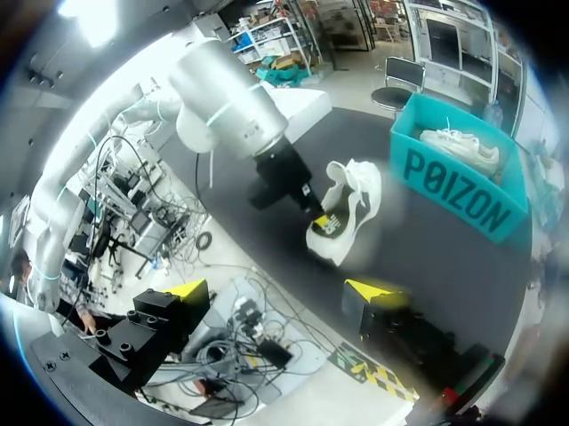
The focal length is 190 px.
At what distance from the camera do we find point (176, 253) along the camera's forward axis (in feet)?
5.774

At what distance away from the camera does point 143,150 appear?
3188 millimetres

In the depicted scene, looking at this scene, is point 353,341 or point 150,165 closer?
point 353,341

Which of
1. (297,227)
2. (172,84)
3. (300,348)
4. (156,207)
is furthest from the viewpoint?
(156,207)

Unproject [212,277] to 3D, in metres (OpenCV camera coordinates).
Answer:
(-0.550, 0.517, 1.437)

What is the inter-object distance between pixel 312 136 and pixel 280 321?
0.978 metres

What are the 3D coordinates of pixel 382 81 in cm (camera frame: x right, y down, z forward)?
(165.9, -213.2, 206.1)

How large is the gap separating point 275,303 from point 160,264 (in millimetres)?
1457

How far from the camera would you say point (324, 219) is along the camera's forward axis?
0.343 m

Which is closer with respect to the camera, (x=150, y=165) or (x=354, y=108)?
(x=354, y=108)

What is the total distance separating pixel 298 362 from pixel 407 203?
971mm

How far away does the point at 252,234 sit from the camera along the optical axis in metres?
0.533

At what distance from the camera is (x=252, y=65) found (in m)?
3.531

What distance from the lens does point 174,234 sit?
1.866 meters

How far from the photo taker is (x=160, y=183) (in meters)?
2.855

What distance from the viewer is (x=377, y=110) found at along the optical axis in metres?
1.740

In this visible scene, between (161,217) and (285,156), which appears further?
(161,217)

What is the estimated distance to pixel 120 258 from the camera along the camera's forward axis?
7.623 feet

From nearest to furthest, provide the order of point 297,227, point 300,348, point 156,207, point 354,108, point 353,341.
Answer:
point 353,341, point 297,227, point 300,348, point 354,108, point 156,207

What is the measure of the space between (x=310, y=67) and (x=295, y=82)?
55.0 cm

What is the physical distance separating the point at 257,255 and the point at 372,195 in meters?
0.328

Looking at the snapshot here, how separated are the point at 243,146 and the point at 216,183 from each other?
540 millimetres

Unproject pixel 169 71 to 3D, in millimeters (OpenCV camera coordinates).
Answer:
(-146, -193, 163)
